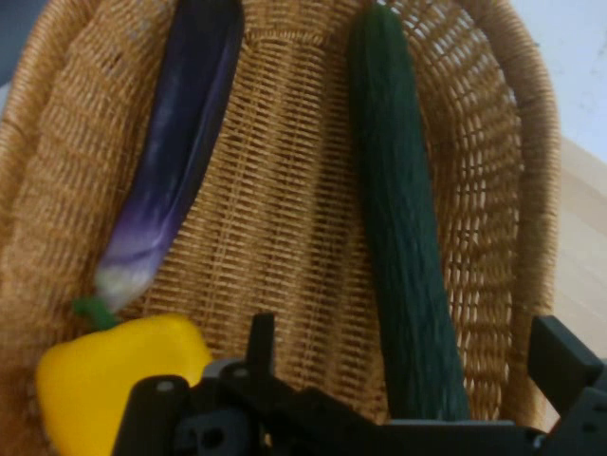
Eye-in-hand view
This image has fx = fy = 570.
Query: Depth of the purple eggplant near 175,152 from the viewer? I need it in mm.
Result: roughly 299 mm
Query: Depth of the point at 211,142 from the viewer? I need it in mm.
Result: roughly 322 mm
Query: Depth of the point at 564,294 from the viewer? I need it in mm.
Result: roughly 347 mm
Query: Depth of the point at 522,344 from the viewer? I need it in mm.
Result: roughly 270 mm
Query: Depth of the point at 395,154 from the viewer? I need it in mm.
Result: roughly 302 mm
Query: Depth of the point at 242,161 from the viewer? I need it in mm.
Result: roughly 337 mm
